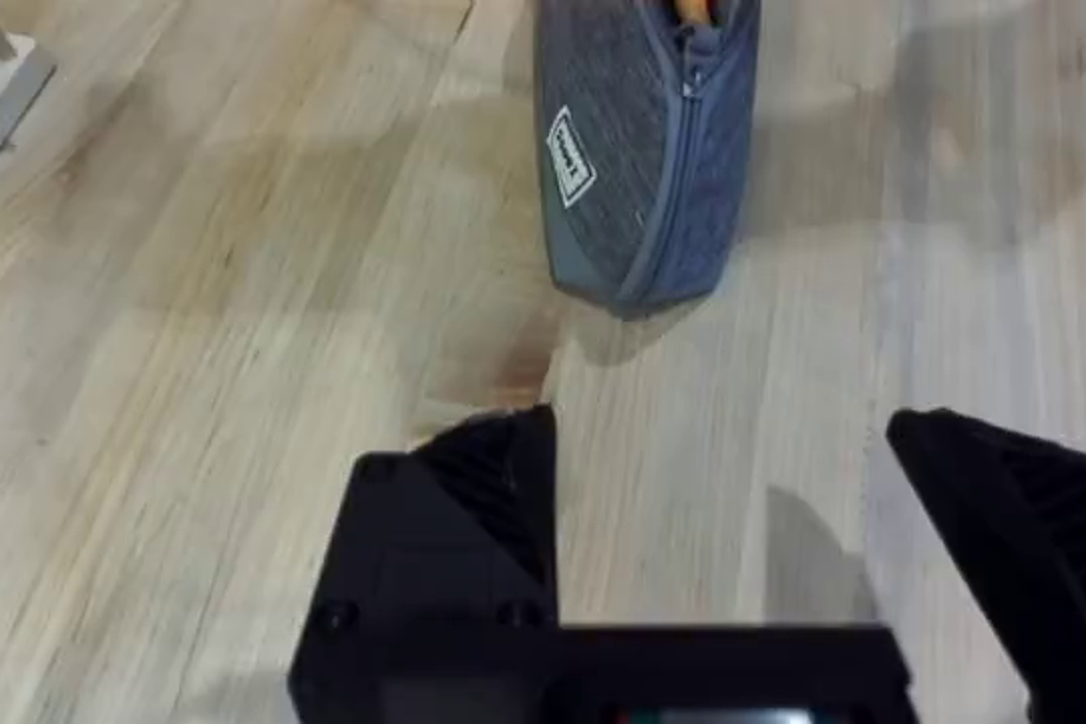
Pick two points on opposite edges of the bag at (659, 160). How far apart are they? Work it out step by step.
Real size: about 8.9 cm
Endpoints: (537, 160), (749, 160)
Size in the image = 749 - 537 = 212 px
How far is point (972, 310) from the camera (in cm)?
34.0
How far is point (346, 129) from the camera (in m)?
0.349
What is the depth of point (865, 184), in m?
0.364
